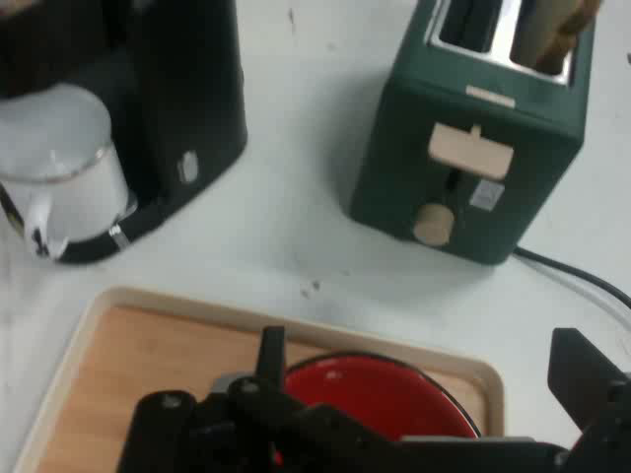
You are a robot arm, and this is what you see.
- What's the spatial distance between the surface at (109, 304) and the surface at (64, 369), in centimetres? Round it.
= 5
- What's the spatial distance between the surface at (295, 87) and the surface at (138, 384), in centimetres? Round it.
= 30
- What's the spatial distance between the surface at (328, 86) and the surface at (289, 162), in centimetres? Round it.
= 10
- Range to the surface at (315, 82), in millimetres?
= 561
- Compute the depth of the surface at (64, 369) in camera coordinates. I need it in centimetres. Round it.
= 39
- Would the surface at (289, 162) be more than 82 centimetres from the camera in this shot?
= no
